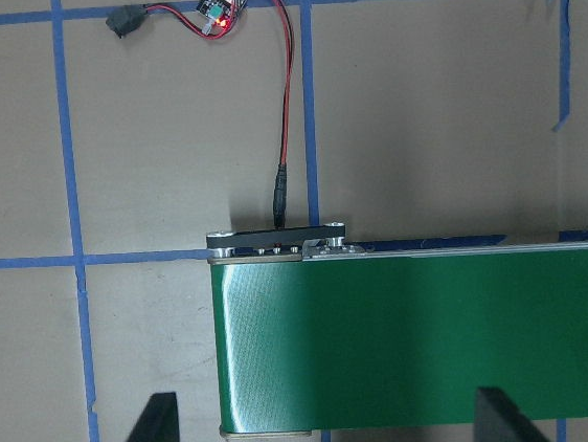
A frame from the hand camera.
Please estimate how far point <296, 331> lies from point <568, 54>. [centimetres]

36.5 centimetres

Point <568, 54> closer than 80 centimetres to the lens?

yes

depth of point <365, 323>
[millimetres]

415 millimetres

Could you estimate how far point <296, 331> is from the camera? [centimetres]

41.6 centimetres

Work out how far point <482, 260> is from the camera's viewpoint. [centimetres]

40.9 centimetres

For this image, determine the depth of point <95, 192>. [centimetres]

48.0 centimetres

